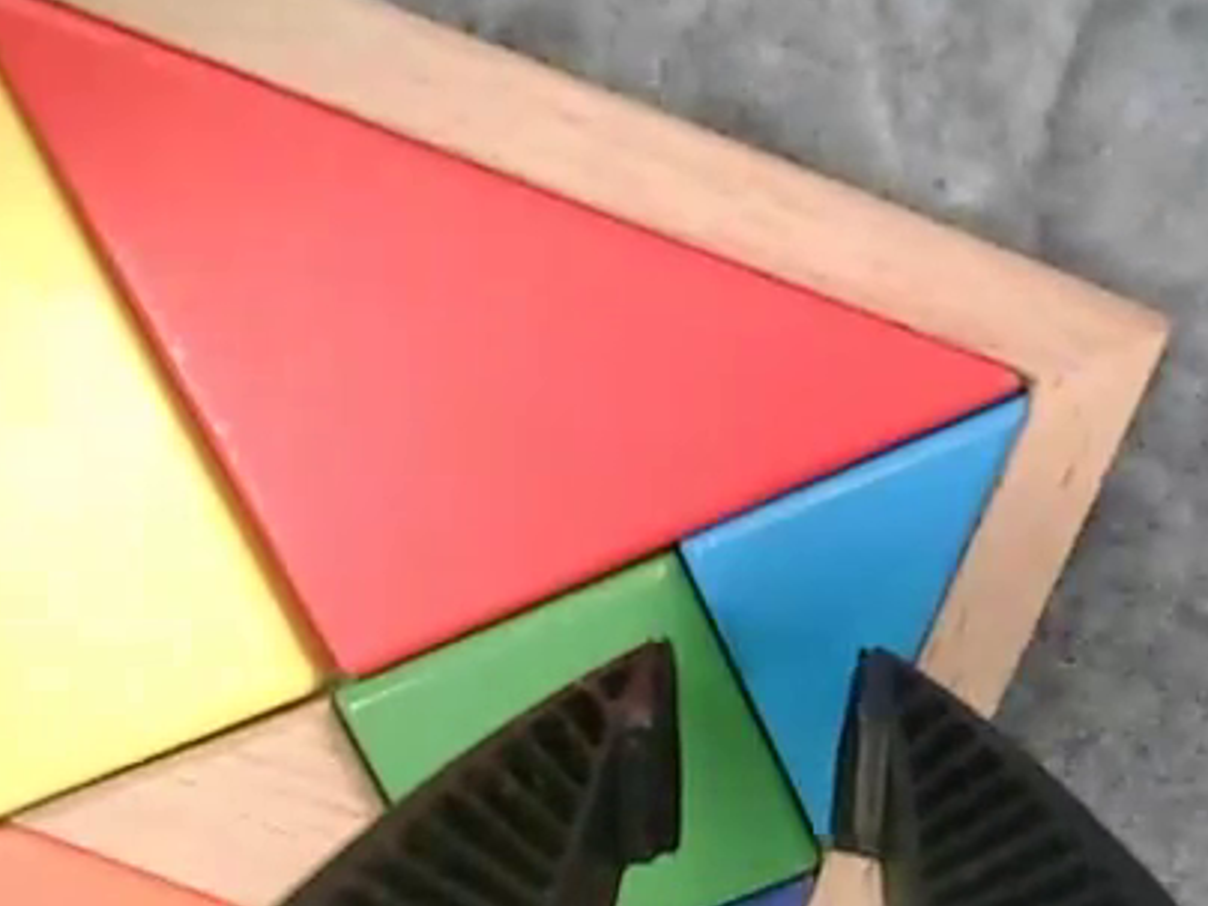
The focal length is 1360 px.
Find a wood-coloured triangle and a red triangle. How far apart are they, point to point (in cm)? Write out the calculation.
Wood-coloured triangle: pixel (213, 805), depth ≈ 14.0 cm
Red triangle: pixel (467, 357), depth ≈ 13.0 cm
Difference across the image ≈ 5.3 cm
Depth difference = 14.0 - 13.0 = 1.0 cm
Total distance = √(difference across the image² + depth difference²) = √(5.3² + 1.0²) = 5.4 cm
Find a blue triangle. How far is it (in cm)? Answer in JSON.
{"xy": [859, 551], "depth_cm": 13.5}
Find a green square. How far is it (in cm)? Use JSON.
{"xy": [473, 692], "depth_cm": 13.6}
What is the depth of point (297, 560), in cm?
13.4
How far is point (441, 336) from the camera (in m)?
0.130
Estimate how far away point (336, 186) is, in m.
0.127
